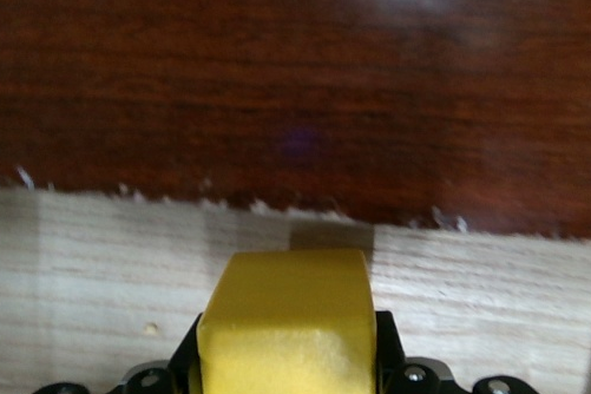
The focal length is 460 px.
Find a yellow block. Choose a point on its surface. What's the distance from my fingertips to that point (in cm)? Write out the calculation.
Where the fingertips would meet: pixel (294, 333), depth ~ 16.4 cm
Yellow block: pixel (287, 329), depth ~ 12.2 cm
Ahead = object depth - fingertip depth = 12.2 - 16.4 = -4.2 cm
Right of the fingertips ~ 0.1 cm
Down from the fingertips ~ -1.6 cm
Straight-line distance = sqrt(ahead**2 + right**2 + down**2) = sqrt((-4.2)**2 + 0.1**2 + (-1.6)**2) = 4.5 cm
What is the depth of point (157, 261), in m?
0.188
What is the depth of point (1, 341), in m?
0.194
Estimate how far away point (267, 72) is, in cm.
9.0
